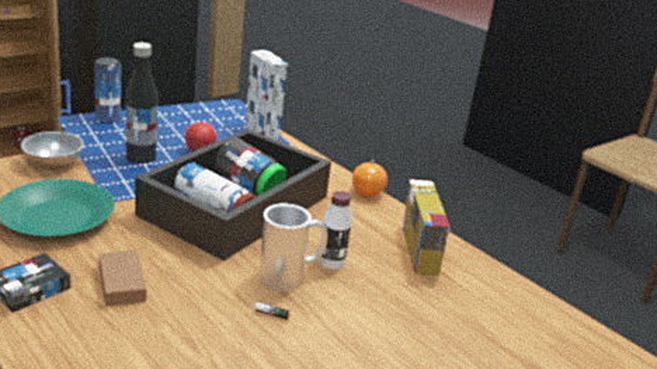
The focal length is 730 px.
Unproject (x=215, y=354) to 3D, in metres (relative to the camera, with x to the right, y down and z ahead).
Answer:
(-0.150, 0.224, 0.970)

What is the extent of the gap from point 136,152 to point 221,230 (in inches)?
14.23

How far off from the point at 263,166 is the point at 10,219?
0.421 meters

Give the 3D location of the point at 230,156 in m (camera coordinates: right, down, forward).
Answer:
(-0.172, -0.049, 1.278)

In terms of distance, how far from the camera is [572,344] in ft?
3.571

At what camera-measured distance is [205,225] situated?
45.47 inches

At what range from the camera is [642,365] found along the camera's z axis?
1066 mm

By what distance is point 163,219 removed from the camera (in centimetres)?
120.8

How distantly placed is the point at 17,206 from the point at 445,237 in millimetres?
708

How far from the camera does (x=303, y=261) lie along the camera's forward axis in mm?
1113

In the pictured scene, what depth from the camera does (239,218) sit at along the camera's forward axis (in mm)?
1154

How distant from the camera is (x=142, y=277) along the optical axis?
41.67 inches

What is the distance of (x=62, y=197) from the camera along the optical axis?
1.261 meters

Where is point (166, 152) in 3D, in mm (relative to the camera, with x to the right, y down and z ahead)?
(-331, -65, 1477)

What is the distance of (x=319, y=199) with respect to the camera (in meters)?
1.369

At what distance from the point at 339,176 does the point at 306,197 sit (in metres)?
0.173
